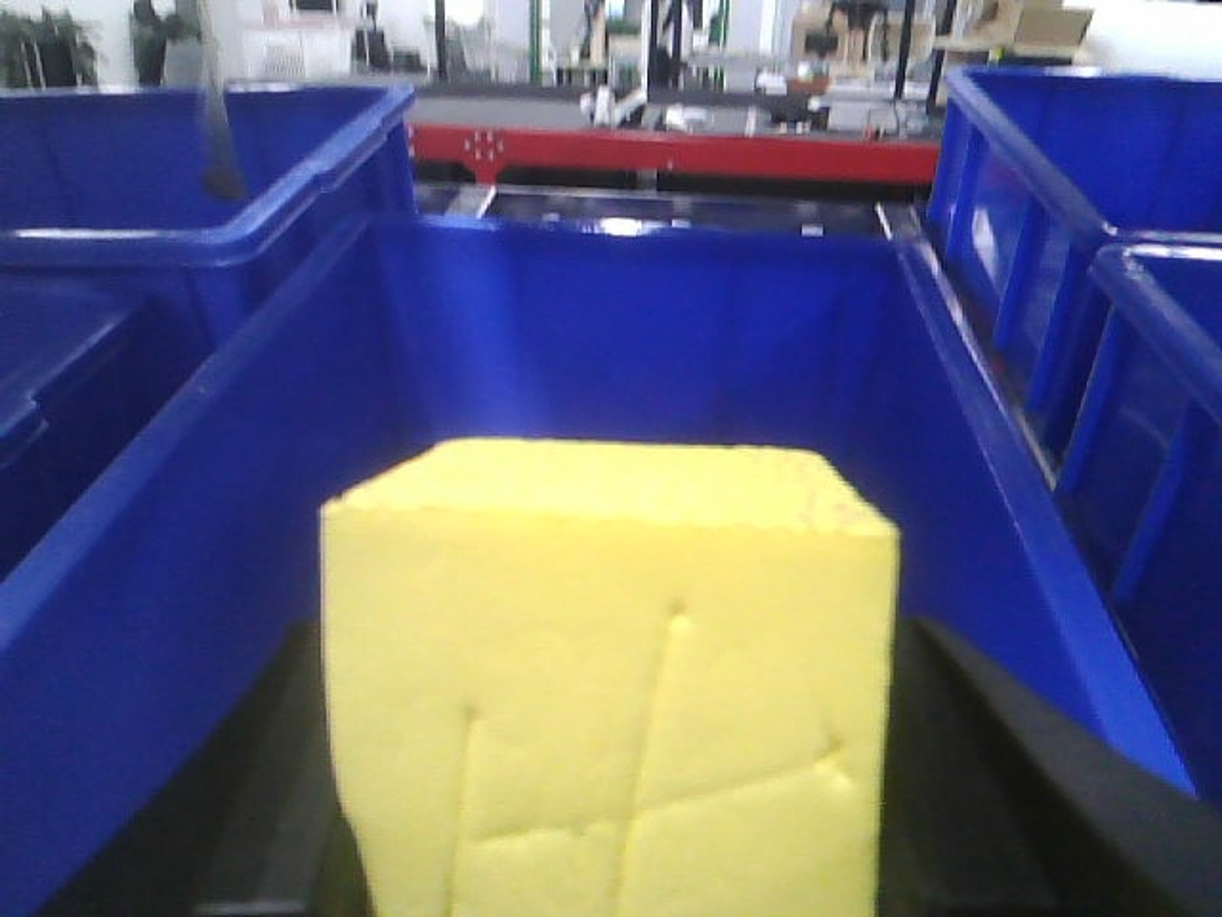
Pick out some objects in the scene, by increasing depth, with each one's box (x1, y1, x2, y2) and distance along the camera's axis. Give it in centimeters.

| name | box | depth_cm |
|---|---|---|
| blue plastic bin | [0, 218, 1191, 913] | 36.6 |
| blue plastic bin | [0, 279, 206, 581] | 45.2 |
| blue plastic bin | [1058, 246, 1222, 802] | 51.1 |
| blue plastic bin | [928, 69, 1222, 460] | 66.1 |
| blue plastic bin | [0, 86, 414, 342] | 80.8 |

